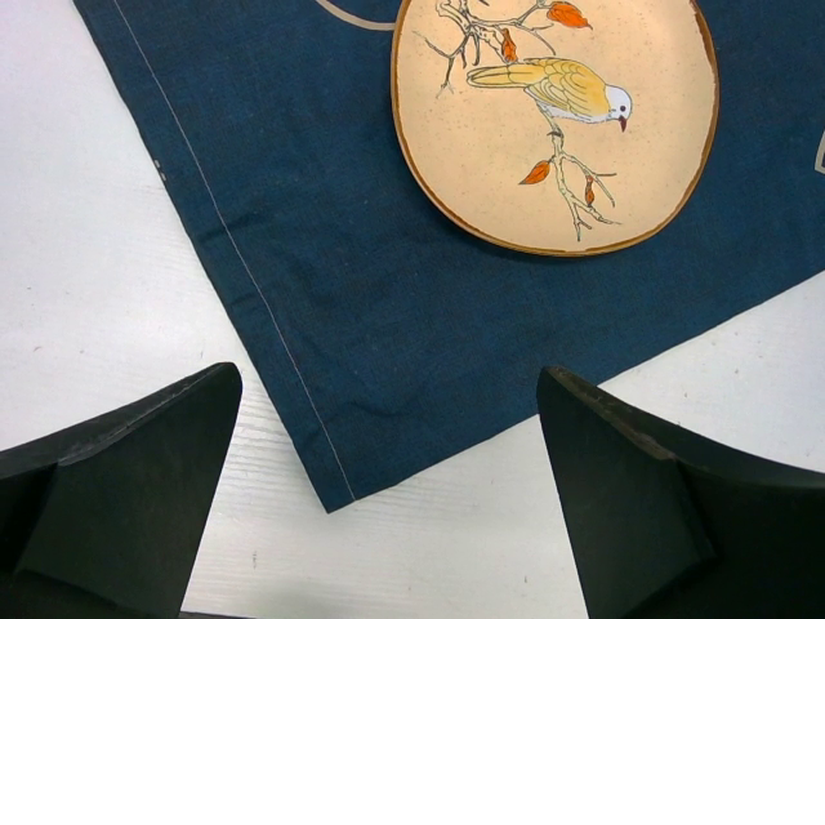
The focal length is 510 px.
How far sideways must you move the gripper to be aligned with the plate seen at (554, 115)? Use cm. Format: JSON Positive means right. {"right_cm": 9.4}
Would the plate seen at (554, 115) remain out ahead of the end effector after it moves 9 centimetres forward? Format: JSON {"result": true}
